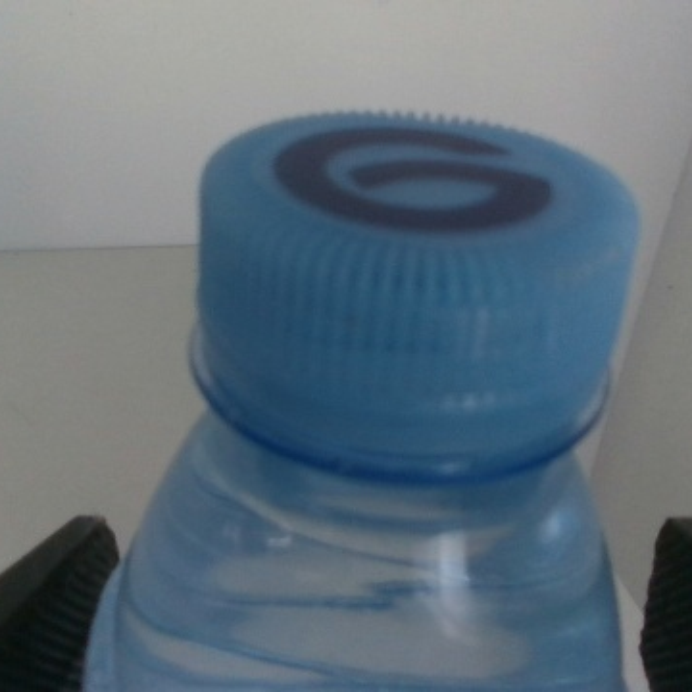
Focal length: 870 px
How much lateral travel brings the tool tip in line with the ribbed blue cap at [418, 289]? Roughly 2.7 centimeters to the right for the ribbed blue cap at [418, 289].
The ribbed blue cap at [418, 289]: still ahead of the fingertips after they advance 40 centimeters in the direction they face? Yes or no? no
